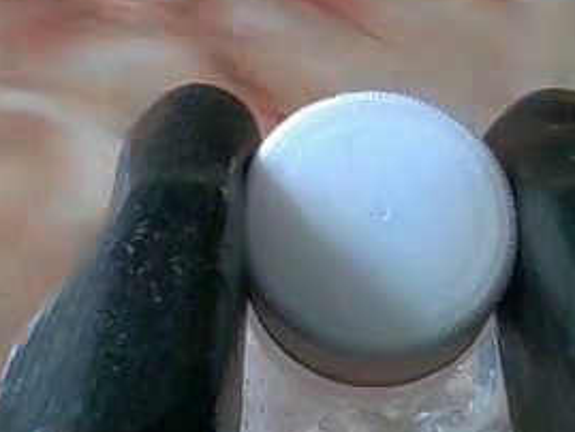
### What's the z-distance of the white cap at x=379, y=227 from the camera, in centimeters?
That's 8.4 cm.

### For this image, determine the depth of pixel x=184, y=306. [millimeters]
Roughly 66 mm from the viewpoint.

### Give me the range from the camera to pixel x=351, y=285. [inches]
Estimated at 3.2 in.

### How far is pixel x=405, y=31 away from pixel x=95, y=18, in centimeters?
Close to 10.9 cm.

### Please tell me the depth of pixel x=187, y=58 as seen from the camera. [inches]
Pixel x=187, y=58 sits about 11.3 in away.

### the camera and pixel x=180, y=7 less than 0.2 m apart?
no

